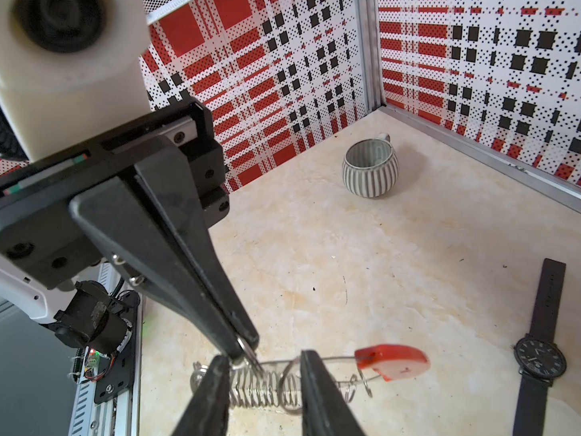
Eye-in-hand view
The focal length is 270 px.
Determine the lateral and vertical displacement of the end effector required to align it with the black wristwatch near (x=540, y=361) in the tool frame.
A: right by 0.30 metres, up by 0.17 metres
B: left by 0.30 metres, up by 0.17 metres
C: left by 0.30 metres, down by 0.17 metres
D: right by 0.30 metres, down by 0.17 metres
D

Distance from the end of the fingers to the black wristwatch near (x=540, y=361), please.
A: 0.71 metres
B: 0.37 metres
B

